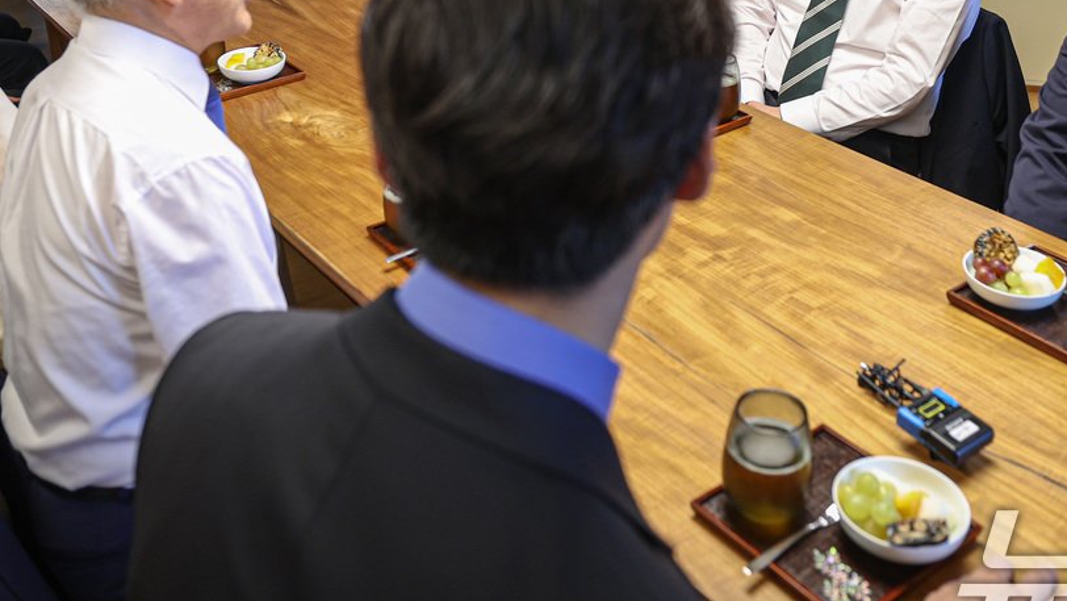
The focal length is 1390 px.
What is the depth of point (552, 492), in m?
0.835
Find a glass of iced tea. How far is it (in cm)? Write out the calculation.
Pixel: (768, 460)
Edges: (766, 389), (769, 535)
Size in pixels = √((769 - 766)² + (535 - 389)²) = 146 px
Actual size ≈ 12.9 cm
Distance = focal length · actual size / size in pixels = 1390 · 12.9 / 146 = 122.8 cm
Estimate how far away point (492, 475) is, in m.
0.834
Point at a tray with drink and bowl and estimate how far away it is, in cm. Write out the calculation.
Pixel: (831, 512)
Edges: (723, 456), (944, 563)
Size in pixels = √((944 - 723)² + (563 - 456)²) = 246 px
Actual size ≈ 21.8 cm
Distance = focal length · actual size / size in pixels = 1390 · 21.8 / 246 = 123.2 cm
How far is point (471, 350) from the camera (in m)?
0.865
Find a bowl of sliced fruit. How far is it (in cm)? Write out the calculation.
Pixel: (900, 509)
Edges: (832, 481), (966, 534)
Size in pixels = √((966 - 832)² + (534 - 481)²) = 144 px
Actual size ≈ 12.8 cm
Distance = focal length · actual size / size in pixels = 1390 · 12.8 / 144 = 123.6 cm
